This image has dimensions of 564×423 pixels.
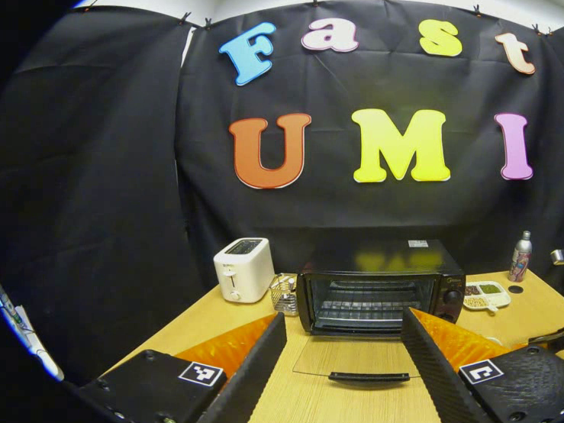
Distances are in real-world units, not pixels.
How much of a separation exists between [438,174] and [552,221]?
0.651m

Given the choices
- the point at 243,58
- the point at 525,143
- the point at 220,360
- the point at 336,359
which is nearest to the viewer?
the point at 220,360

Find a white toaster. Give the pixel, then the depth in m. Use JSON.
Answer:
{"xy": [243, 269], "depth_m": 0.673}

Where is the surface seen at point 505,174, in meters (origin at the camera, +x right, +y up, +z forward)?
(0.833, 0.170, 0.627)

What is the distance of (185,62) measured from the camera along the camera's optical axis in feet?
2.918

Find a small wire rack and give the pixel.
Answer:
(284, 294)

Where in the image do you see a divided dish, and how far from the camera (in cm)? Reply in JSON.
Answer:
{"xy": [486, 296], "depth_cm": 47.0}

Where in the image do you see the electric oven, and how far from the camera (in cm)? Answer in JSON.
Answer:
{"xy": [381, 289], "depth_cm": 61.6}

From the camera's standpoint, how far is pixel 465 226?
2.357 ft

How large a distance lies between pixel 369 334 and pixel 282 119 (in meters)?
0.858

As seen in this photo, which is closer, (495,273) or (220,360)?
(220,360)

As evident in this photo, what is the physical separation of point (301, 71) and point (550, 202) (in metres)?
1.258

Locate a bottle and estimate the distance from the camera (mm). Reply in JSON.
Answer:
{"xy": [520, 256], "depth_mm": 478}

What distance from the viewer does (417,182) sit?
2.532ft

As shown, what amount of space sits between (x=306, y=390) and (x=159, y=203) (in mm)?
856

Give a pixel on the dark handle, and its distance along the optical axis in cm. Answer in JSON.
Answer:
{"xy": [369, 377], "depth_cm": 32.9}

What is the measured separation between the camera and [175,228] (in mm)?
948

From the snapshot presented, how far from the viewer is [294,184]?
0.905 meters

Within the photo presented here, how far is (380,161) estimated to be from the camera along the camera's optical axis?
2.651 ft

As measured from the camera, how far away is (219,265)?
0.684 m

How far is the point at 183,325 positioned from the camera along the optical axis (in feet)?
1.931

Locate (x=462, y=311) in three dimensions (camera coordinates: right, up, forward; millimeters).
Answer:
(465, -319, 470)

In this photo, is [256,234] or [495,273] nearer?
[495,273]
